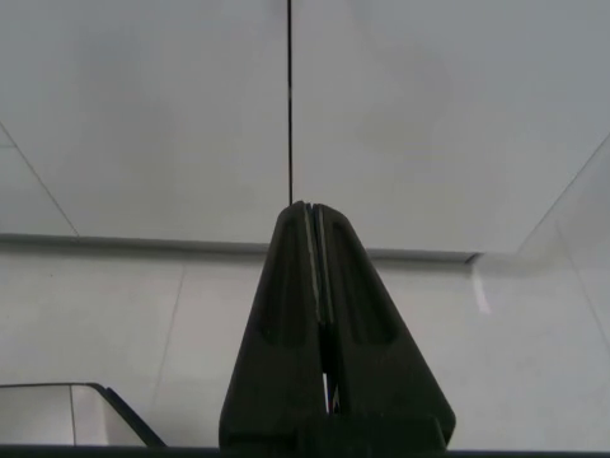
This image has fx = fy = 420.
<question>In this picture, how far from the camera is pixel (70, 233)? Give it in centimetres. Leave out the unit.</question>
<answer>79.8</answer>
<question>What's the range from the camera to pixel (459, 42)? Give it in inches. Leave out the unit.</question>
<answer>18.7</answer>
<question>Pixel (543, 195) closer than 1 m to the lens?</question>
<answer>Yes.</answer>
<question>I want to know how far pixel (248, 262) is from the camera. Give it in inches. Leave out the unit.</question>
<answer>32.1</answer>
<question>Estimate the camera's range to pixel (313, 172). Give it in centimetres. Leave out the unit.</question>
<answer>65.8</answer>
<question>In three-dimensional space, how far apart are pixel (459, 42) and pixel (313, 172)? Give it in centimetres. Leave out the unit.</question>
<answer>27.3</answer>
